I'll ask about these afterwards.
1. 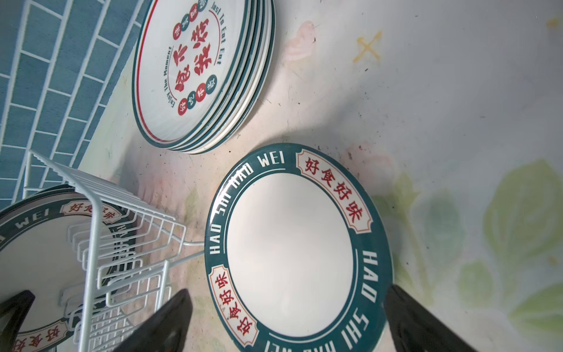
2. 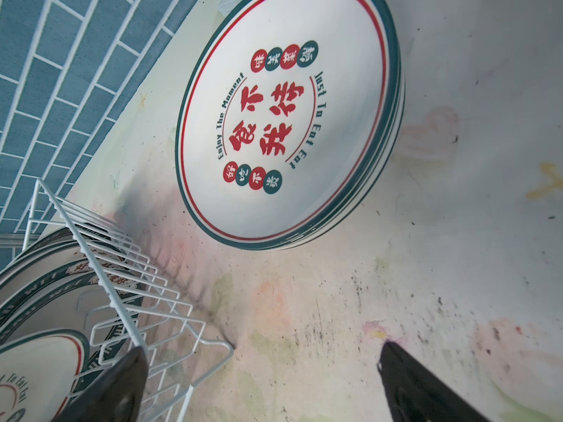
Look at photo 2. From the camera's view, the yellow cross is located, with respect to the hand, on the right.
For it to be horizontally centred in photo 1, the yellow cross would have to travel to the left.
